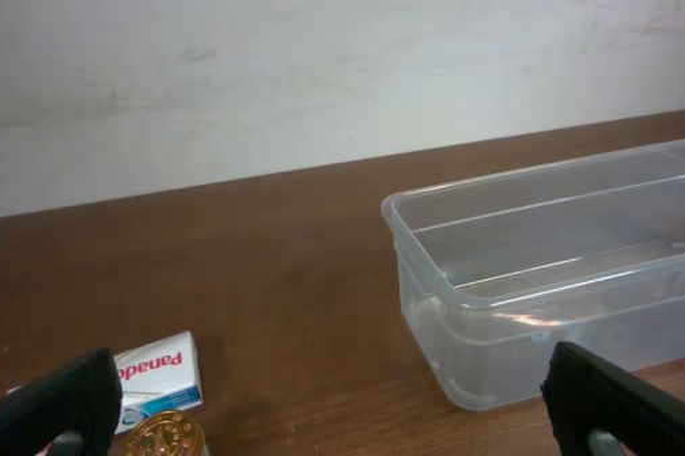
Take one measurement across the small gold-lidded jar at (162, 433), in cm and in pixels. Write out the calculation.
Actual size ≈ 3.8 cm
Opposite edges: (131, 433), (203, 433)
Size in pixels = 203 - 131 = 72 px
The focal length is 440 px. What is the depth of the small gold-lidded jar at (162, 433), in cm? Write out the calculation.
Distance from the camera = focal length · actual size / size in pixels = 440 · 3.8 / 72 = 23.2 cm
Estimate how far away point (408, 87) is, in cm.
61.1
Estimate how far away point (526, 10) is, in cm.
59.4
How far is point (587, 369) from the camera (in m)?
0.081
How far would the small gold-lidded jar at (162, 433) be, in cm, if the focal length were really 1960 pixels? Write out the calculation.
Distance from the camera = focal length · actual size / size in pixels = 1960 · 3.8 / 72 = 103.4 cm
